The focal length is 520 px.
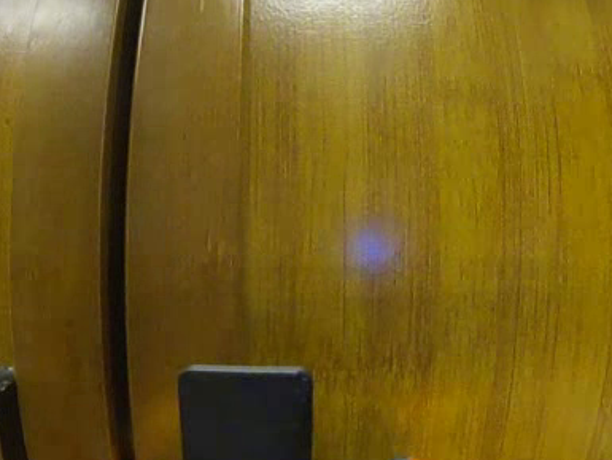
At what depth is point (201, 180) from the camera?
0.147m

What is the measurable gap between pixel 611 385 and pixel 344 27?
0.522ft

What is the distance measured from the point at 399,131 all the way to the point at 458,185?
2.5 centimetres

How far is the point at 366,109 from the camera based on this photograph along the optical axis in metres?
0.148

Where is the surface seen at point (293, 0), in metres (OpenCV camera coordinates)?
(-0.003, -0.084, 0.149)

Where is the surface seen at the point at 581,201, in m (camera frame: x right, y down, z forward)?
(0.088, -0.011, 0.146)

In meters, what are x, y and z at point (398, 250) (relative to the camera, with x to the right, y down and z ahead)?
(0.027, 0.007, 0.146)

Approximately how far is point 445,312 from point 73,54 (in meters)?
0.154

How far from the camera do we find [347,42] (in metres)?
0.148

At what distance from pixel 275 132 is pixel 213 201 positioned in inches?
1.15

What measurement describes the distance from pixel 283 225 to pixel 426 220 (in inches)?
1.65

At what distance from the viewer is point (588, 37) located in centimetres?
14.6

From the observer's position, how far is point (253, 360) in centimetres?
14.5

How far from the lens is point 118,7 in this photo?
0.153 meters

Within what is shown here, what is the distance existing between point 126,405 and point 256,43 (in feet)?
0.461

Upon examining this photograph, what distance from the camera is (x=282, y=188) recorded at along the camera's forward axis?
0.147 metres

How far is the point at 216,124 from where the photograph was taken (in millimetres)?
148

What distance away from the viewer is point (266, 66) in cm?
14.9
